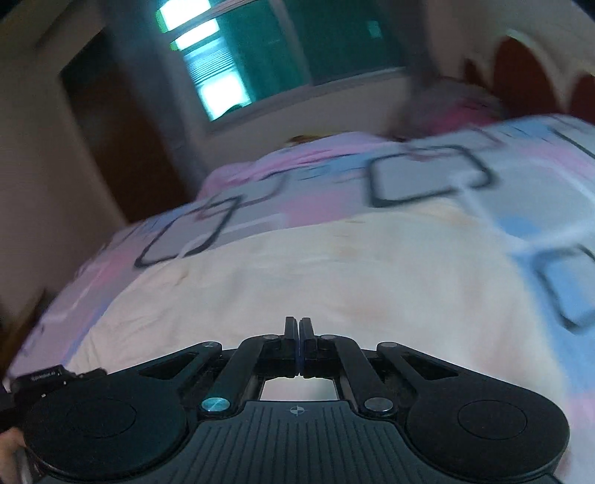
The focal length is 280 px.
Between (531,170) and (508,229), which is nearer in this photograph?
(508,229)

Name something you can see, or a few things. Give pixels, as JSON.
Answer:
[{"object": "broad flat panel", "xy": [316, 282]}]

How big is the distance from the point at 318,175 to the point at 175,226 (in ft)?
1.341

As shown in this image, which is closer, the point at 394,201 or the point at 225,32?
the point at 394,201

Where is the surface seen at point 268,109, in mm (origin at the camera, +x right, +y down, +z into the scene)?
(-235, -1049, 1771)

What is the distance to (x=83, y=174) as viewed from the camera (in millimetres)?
1829

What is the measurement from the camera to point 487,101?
1.056 m

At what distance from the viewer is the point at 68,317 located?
0.499m

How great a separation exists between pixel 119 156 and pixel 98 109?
1.590ft

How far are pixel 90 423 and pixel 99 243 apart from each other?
2.648 meters

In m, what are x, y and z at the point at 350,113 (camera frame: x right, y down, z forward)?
(0.344, -1.011, 1.749)

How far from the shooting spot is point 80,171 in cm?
179.4

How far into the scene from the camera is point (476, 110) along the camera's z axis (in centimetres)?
107.8

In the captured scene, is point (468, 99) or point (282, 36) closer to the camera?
point (468, 99)

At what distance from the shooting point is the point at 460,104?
3.671 feet

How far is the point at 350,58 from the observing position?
1.548 meters

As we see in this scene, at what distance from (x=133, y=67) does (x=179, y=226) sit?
1.659 metres

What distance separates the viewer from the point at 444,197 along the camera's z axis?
41.1cm
